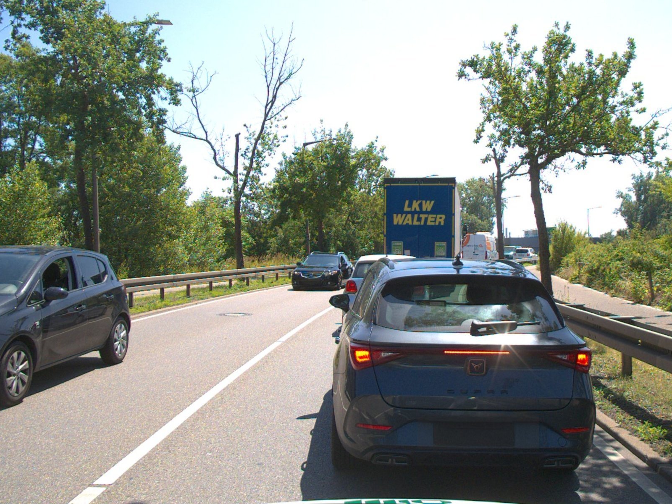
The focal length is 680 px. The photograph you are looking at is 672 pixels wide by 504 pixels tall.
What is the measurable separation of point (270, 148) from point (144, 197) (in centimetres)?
569

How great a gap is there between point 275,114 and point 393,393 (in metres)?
26.4

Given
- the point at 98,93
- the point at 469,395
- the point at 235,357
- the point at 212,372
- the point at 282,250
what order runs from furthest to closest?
the point at 282,250
the point at 98,93
the point at 235,357
the point at 212,372
the point at 469,395

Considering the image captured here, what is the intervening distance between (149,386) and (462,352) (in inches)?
187

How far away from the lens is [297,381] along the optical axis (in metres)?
7.94

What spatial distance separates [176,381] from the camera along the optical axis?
7949 mm

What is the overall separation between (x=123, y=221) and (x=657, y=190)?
20038 millimetres

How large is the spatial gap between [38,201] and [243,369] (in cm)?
1906

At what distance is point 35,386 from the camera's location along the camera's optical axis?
23.2ft

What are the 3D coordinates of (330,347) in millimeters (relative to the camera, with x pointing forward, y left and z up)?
(10953, 82, -1460)

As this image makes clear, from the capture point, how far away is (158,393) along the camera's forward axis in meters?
7.35

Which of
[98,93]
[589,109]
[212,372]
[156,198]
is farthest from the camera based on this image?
[156,198]

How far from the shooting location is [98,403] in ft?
22.2

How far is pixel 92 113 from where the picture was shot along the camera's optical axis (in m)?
16.5

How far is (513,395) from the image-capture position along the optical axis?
3831 mm

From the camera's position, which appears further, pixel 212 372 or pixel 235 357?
pixel 235 357

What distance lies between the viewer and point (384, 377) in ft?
12.7

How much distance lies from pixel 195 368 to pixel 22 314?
2511 mm

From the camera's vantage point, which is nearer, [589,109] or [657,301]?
[589,109]

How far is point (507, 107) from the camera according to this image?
15.7m

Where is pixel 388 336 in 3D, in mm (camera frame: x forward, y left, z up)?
(3940, -307, -469)

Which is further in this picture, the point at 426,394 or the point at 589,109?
the point at 589,109

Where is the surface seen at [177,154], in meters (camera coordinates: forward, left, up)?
(30.77, 7.14, 4.17)
